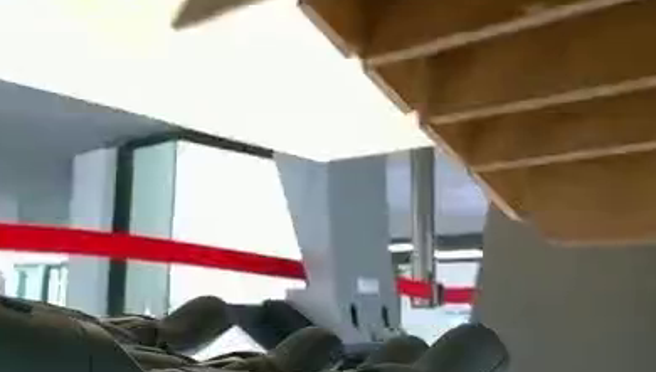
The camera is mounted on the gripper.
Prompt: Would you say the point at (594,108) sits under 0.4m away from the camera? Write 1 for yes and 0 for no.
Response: 1

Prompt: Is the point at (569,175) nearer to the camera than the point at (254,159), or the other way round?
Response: point at (569,175)

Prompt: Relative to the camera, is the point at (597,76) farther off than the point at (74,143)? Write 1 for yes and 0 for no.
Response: 0

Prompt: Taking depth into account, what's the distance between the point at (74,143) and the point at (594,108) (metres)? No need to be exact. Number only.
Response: 4.1

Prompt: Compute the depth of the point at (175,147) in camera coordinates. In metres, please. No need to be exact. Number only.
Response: 3.7

